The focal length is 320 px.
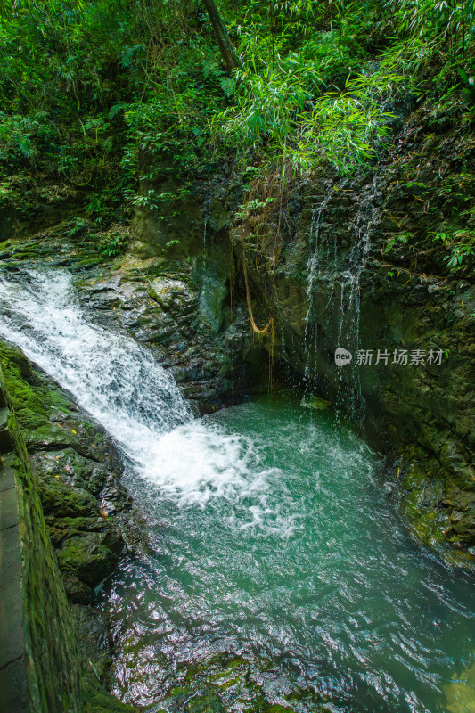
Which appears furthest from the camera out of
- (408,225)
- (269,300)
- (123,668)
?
(269,300)

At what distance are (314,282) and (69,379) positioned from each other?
4148 mm

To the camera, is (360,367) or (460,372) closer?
(460,372)

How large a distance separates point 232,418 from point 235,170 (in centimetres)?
484

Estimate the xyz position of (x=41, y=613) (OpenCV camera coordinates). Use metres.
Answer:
(-0.87, 1.14, 1.44)

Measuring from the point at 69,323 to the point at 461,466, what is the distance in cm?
638

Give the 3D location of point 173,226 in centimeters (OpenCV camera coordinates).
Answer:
(-141, -284, 709)

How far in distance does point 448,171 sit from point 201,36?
23.4 ft

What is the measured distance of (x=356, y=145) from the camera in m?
4.23

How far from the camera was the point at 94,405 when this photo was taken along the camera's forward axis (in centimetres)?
515

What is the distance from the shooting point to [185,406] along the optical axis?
6.07 m

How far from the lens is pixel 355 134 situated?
4402 millimetres

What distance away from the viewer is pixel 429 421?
13.0 feet

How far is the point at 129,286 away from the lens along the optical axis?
22.3 feet

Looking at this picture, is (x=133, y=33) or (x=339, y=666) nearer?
(x=339, y=666)

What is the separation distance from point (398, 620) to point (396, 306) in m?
3.28

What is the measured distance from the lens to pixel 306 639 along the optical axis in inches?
107

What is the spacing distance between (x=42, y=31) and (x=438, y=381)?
38.8ft

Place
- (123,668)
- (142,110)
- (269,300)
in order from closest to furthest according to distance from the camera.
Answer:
1. (123,668)
2. (269,300)
3. (142,110)

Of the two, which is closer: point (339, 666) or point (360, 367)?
point (339, 666)

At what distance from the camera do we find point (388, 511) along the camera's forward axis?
13.0 ft

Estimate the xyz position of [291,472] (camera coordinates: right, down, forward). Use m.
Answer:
(0.78, 1.68, 4.68)

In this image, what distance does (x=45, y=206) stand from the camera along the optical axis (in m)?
7.94
